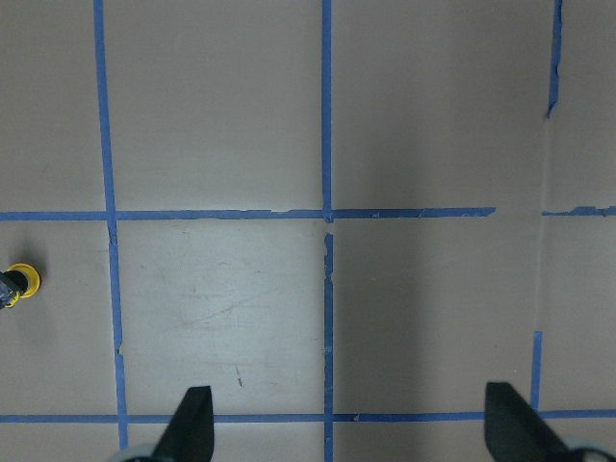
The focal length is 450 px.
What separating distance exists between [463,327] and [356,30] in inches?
13.64

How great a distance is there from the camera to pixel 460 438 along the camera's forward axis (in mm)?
536

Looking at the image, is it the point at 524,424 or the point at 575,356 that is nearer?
the point at 524,424

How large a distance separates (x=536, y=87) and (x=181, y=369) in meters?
0.500

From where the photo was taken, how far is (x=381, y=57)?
1.541ft

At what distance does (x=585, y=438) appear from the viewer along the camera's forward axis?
0.539m

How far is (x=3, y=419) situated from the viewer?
1.720 feet

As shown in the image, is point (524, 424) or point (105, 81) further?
point (105, 81)

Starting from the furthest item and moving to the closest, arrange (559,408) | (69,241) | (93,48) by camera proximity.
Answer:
(559,408) → (69,241) → (93,48)

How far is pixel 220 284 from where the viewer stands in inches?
19.87

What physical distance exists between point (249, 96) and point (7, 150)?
0.267 metres

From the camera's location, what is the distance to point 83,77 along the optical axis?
46.9 cm

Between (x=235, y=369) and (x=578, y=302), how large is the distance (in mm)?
401

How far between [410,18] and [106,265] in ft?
1.378

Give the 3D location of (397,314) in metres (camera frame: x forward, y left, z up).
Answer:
(0.512, -0.093, -0.095)

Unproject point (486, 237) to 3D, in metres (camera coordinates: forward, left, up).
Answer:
(0.500, -0.190, -0.007)

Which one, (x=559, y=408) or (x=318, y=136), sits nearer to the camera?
(x=318, y=136)

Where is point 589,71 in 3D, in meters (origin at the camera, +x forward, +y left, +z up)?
(0.474, -0.289, 0.168)

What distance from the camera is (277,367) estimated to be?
0.519 metres

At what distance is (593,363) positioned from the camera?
0.525 metres

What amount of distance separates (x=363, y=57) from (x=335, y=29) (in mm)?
40

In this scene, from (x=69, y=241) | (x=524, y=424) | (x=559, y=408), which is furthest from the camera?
(x=559, y=408)

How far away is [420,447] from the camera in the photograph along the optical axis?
21.10 inches
